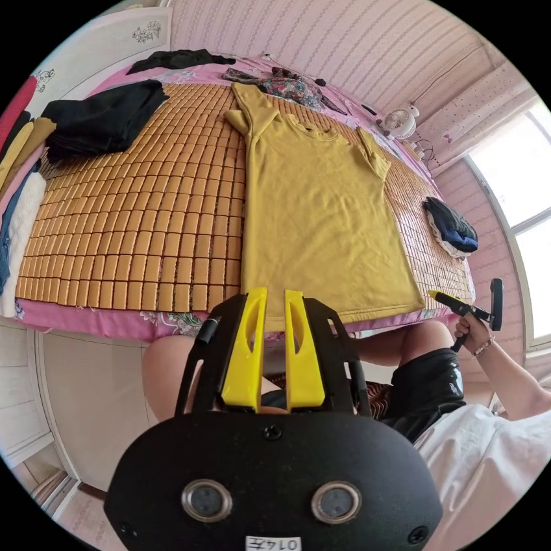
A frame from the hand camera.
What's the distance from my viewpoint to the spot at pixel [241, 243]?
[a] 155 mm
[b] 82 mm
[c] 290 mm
c

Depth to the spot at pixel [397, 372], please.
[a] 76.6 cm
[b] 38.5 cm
b

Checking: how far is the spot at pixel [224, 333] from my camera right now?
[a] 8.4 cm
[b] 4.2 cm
a

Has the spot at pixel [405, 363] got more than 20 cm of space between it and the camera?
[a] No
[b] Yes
b

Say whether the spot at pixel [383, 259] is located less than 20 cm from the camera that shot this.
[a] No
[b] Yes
a

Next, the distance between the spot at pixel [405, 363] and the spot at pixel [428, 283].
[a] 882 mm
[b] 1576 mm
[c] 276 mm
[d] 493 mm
c

